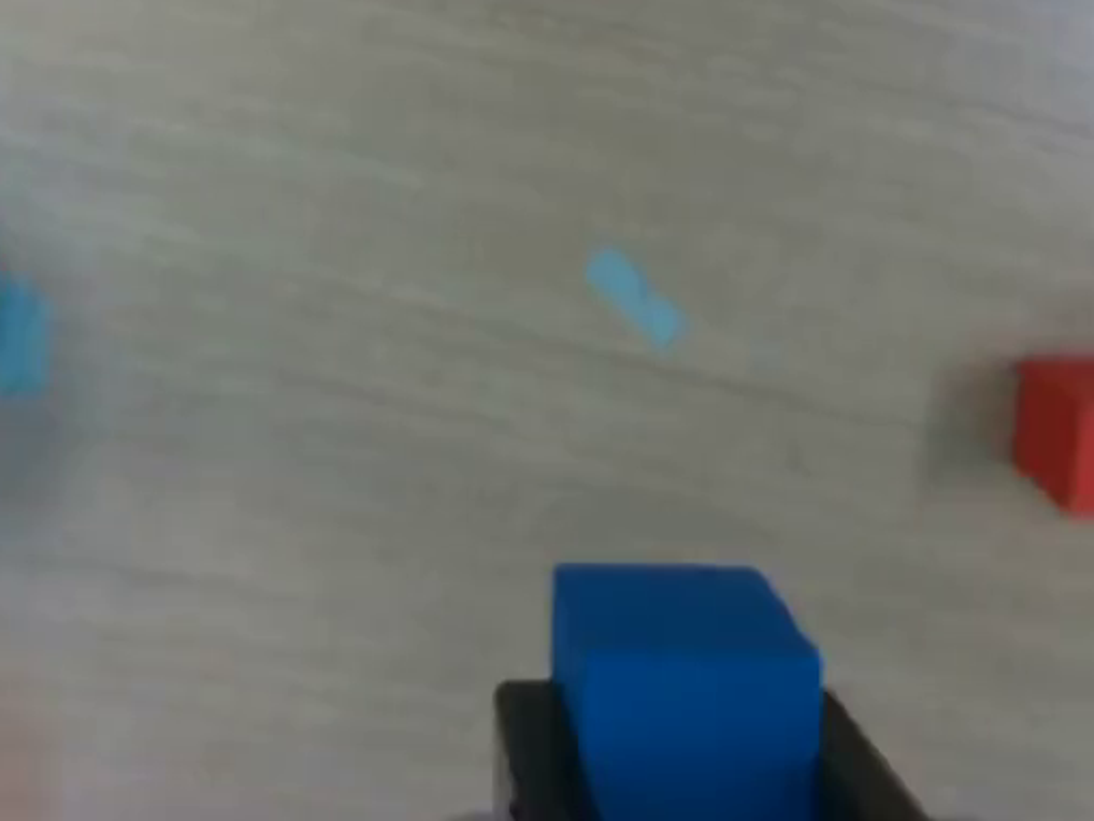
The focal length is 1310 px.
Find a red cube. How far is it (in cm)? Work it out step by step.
Pixel: (1054, 439)
Edge pixels: (1053, 357), (1053, 497)
Apparent span = 497 - 357 = 140 px
Actual span ≈ 2.8 cm
Distance = focal length · actual span / apparent span = 1310 · 2.8 / 140 = 26.2 cm
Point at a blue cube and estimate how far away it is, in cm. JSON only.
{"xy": [729, 729], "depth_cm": 13.6}
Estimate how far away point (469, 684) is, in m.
0.294
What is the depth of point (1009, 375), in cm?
27.1
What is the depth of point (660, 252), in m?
0.263
